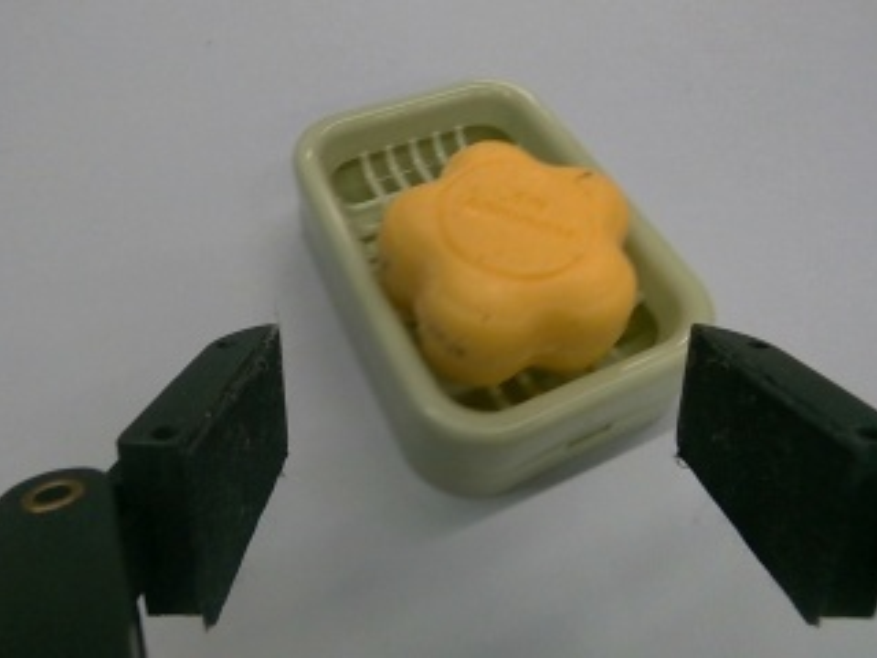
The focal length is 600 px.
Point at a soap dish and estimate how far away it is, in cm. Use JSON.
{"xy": [486, 437], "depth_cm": 13.6}
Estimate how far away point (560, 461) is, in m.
0.16
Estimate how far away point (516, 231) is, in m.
0.13
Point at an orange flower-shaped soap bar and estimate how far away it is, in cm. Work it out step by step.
Location: (505, 267)
Edges: (379, 273), (622, 252)
Apparent size = sqrt((622 - 379)**2 + (273 - 252)**2) = 244 px
Actual size ~ 5.7 cm
Depth = focal length * actual size / apparent size = 600 * 5.7 / 244 = 14.0 cm
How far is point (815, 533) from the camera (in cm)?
7.1
